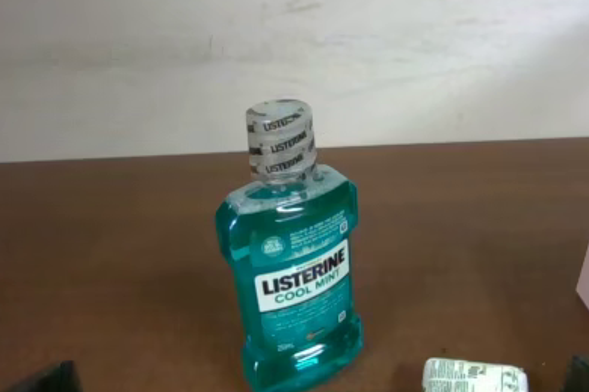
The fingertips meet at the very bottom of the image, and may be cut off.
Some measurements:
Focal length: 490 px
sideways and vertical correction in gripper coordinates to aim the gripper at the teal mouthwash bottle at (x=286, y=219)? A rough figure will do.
left: 2cm, down: 4cm
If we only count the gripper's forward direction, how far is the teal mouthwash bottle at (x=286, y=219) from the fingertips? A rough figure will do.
about 14cm
